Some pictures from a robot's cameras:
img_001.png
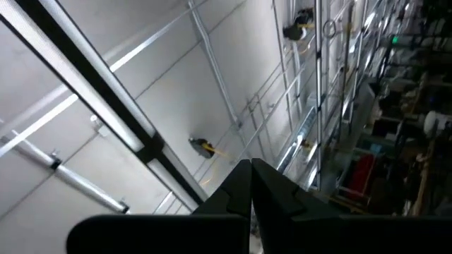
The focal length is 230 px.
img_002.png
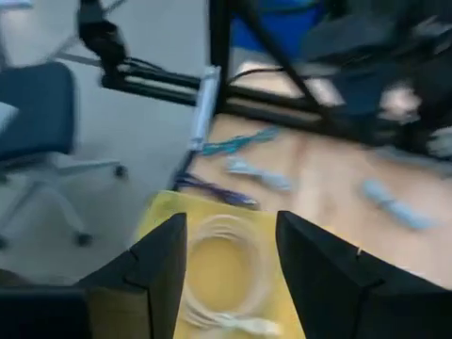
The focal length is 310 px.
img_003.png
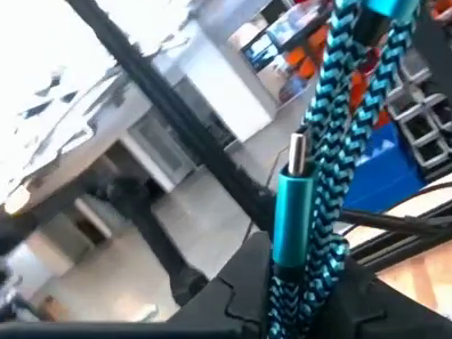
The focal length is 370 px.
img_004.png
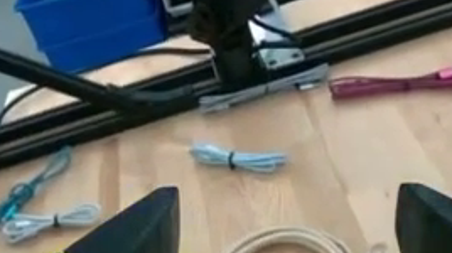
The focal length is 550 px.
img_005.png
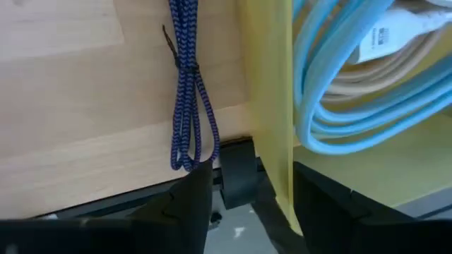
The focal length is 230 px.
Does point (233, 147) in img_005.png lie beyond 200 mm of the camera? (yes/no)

no

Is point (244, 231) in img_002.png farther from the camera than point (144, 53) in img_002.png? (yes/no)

no

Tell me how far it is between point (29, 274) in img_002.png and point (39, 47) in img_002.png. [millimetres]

1875 mm

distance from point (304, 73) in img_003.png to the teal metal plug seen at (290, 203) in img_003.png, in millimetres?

2710 mm

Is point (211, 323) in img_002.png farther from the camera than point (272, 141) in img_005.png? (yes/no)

yes

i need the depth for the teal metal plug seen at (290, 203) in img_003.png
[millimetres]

76 mm

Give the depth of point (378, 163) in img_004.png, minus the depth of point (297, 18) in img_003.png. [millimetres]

-1983 mm

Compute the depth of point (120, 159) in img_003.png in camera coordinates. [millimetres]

6675 mm

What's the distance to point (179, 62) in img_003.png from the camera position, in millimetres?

5846 mm

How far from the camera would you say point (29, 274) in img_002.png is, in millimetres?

1202 mm

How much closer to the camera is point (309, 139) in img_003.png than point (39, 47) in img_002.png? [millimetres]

2189 mm

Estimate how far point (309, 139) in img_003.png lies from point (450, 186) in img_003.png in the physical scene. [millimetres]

720 mm

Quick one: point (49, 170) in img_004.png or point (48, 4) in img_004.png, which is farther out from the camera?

point (48, 4) in img_004.png

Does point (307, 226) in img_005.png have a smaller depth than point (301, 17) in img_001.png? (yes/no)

yes

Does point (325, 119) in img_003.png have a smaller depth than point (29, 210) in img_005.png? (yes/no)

yes

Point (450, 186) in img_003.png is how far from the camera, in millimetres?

670 mm

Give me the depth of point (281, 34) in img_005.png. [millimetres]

77 mm

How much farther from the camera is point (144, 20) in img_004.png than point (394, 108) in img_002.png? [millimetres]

1674 mm

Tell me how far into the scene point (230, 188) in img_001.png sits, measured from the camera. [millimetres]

72 mm

